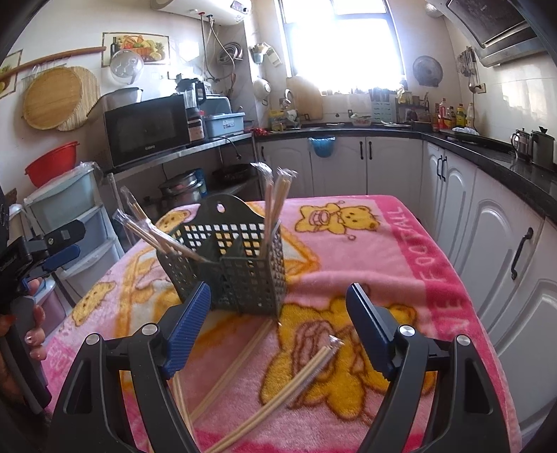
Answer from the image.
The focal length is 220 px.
- From the viewpoint of this shot, is point (433, 233) under 0.75 m away?
- Nope.
- Check whether the distance from the camera to point (280, 51) is below 4 m.
- Yep.
- Answer this for the image: point (395, 78) closer to the camera than point (177, 198)?
- Nope.
